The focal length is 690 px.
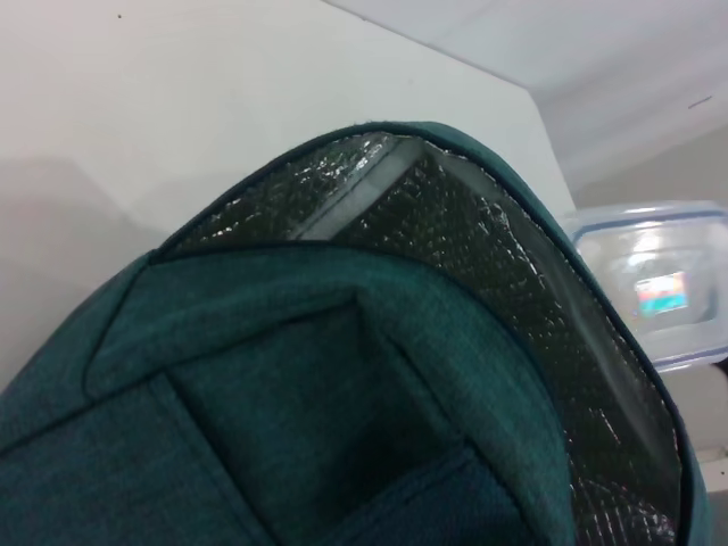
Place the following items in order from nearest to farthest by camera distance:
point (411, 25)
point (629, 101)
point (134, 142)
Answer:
point (134, 142)
point (411, 25)
point (629, 101)

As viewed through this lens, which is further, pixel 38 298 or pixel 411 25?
pixel 411 25

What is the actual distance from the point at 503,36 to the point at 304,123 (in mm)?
305

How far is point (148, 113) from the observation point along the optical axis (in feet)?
1.159

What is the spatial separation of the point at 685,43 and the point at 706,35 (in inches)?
0.96

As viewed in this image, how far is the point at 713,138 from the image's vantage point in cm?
137.3

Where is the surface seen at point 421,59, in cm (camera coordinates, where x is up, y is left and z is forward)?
(19.9, -5.9, 64.0)

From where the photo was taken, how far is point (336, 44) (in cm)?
52.5

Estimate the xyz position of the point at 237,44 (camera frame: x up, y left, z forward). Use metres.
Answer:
(0.143, 0.074, 0.430)

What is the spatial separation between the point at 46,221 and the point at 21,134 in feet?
0.127

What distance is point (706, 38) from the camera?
0.837 metres

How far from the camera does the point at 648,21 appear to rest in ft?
2.413

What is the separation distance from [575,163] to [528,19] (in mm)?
680

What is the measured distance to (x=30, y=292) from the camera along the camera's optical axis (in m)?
0.272

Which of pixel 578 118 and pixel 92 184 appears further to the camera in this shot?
pixel 578 118

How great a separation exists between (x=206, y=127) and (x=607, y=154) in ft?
3.508

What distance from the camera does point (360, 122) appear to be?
520mm

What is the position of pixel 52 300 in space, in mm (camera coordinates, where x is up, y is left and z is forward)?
(-10, 121, 279)

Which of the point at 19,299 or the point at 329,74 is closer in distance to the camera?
the point at 19,299

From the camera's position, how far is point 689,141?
139.0 centimetres

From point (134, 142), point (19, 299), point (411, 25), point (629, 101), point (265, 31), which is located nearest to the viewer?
point (19, 299)

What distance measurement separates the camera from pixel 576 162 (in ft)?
4.200

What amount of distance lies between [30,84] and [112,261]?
0.084 m
